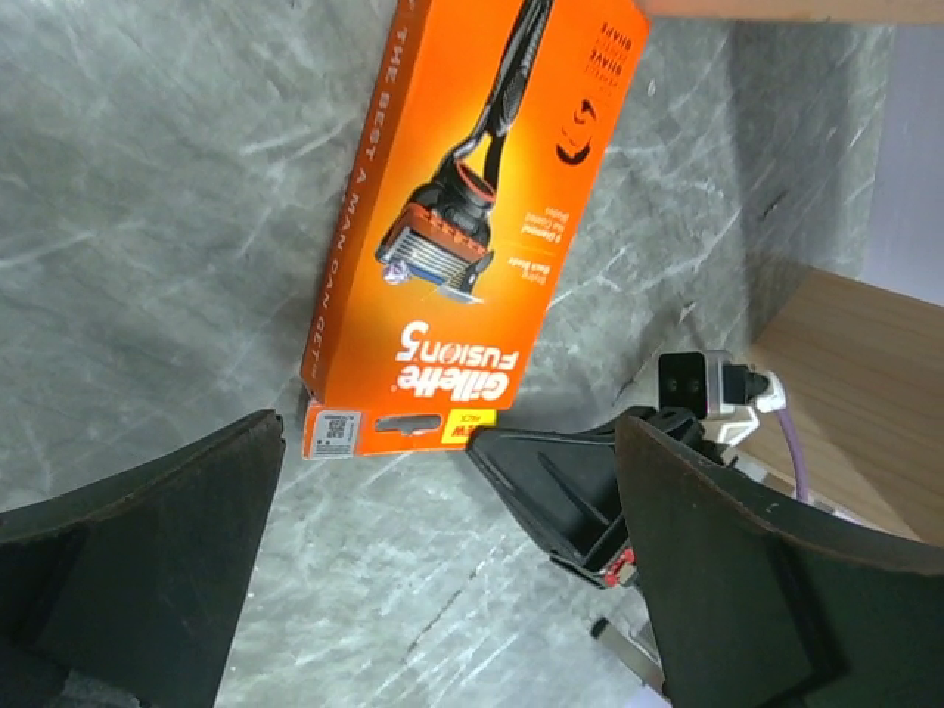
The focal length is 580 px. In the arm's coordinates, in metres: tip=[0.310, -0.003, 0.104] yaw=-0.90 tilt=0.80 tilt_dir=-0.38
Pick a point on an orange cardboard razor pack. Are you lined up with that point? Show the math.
Orange cardboard razor pack: at (499, 95)
Spot straight below the gripper: (282, 307)
Offset right in the image ~ 0.080 m
Offset up in the image ~ 0.069 m
Image right, in the arm's axes = (cos(yaw), sin(yaw)) = (cos(-0.90), sin(-0.90)) = (0.622, -0.783)
Image up, in the arm's axes = (-sin(yaw), cos(yaw)) = (0.783, 0.622)
Move = offset right * image right + offset up * image up = 0.080 * (0.622, -0.783) + 0.069 * (0.783, 0.622) = (0.104, -0.020) m
New position = tip + move = (0.310, -0.003) + (0.104, -0.020) = (0.414, -0.023) m
Length of the move = sqrt(0.104**2 + (-0.020)**2) = 0.106 m
Lined up (within 0.02 m)? 0.106 >= 0.02, so no
